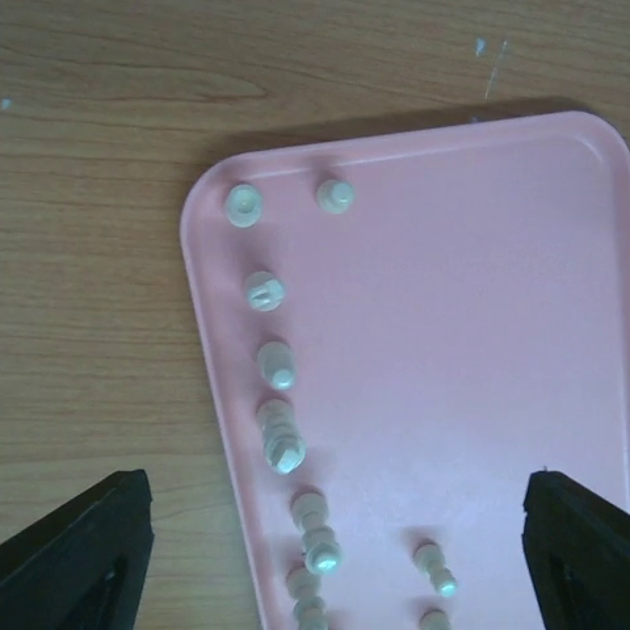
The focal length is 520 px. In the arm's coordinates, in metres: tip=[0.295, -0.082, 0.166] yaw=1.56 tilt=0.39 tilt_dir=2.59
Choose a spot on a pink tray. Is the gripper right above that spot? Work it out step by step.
Pink tray: pixel (461, 314)
Spot straight below the gripper: (278, 370)
Gap right in the picture ≈ 0.094 m
Gap up in the picture ≈ 0.019 m
Picture right, in the arm's axes = (cos(yaw), sin(yaw)) = (cos(1.56), sin(1.56)) = (0.011, 1.000)
Picture up, in the arm's axes = (-sin(yaw), cos(yaw)) = (-1.000, 0.011)
Move = gap right × picture right + gap up × picture up = 0.094 × (0.011, 1.000) + 0.019 × (-1.000, 0.011) = (-0.018, 0.094) m
Goal = tip + move = (0.295, -0.082) + (-0.018, 0.094) = (0.277, 0.012) m
Distance to move = √((-0.018)² + 0.094²) = 0.096 m
Lined up (within 0.02 m)? 0.096 ≥ 0.02, so no
